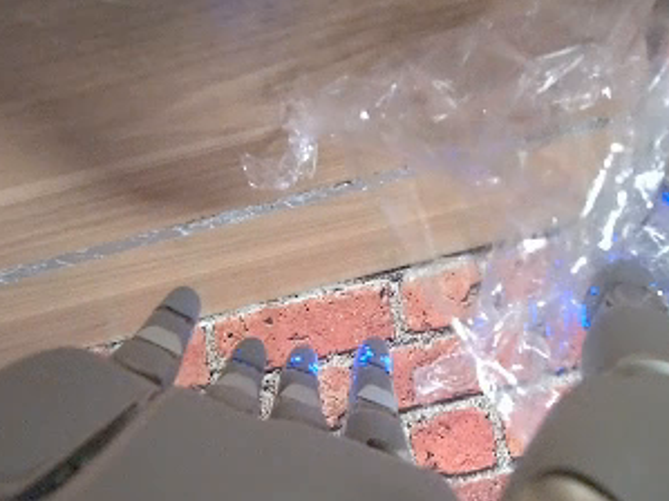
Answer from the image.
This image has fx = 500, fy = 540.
Of the surface at (374, 253) and the surface at (180, 101), nearest the camera position is the surface at (180, 101).
Going straight from the surface at (238, 86) to the surface at (184, 162) covers 5.0 cm.
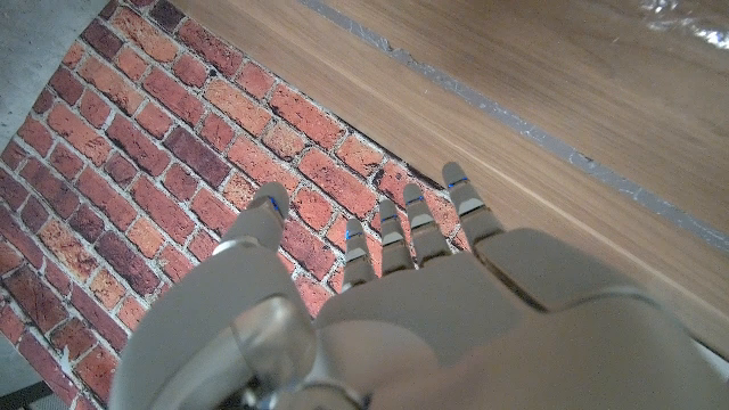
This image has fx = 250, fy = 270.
Of the surface at (107, 251) and the surface at (660, 91), nearest the camera position is the surface at (660, 91).
Going straight from the surface at (485, 195) to the surface at (463, 156) covers 9.4 cm.
